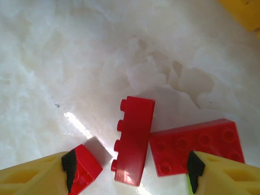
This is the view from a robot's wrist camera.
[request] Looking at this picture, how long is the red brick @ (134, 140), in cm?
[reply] 6 cm.
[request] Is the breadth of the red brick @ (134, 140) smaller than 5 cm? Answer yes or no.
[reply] Yes.
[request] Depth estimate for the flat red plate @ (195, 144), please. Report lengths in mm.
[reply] 117 mm.
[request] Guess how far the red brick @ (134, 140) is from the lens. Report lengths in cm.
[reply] 11 cm.
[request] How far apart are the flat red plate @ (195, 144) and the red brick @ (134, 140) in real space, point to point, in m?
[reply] 0.05 m.
